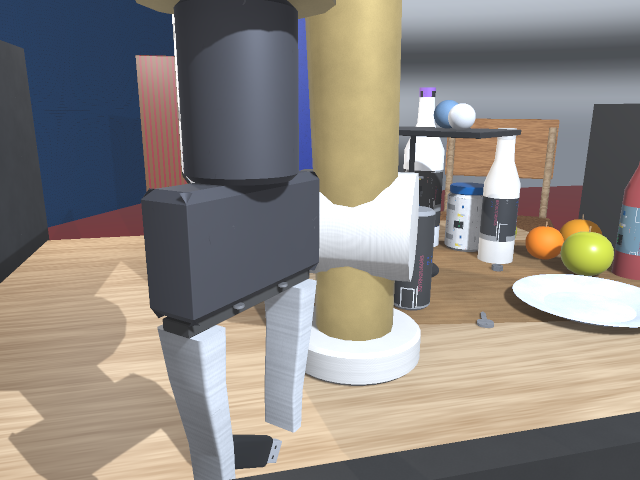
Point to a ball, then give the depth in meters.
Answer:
[461, 117], 0.668 meters

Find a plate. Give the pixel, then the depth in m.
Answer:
(582,298), 0.705 m

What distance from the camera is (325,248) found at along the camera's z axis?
475 millimetres

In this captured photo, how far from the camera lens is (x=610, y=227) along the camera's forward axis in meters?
1.23

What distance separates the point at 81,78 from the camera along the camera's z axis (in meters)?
4.01

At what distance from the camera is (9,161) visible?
2.729ft

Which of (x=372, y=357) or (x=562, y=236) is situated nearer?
(x=372, y=357)

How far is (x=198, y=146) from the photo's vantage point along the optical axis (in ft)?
0.67

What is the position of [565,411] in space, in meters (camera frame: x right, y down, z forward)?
(0.219, 0.153, 0.446)

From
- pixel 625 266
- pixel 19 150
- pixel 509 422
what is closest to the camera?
pixel 509 422

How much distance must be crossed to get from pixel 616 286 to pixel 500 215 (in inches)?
8.21

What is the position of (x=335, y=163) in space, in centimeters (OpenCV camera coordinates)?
(1.4, -6.9, 45.0)

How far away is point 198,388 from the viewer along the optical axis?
0.21m

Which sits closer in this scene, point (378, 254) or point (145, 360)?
point (378, 254)

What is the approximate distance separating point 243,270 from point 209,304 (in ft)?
0.08

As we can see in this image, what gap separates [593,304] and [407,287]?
0.26m

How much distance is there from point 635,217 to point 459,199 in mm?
279

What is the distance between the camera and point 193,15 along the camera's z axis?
0.19 metres

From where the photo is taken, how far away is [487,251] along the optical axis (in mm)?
880
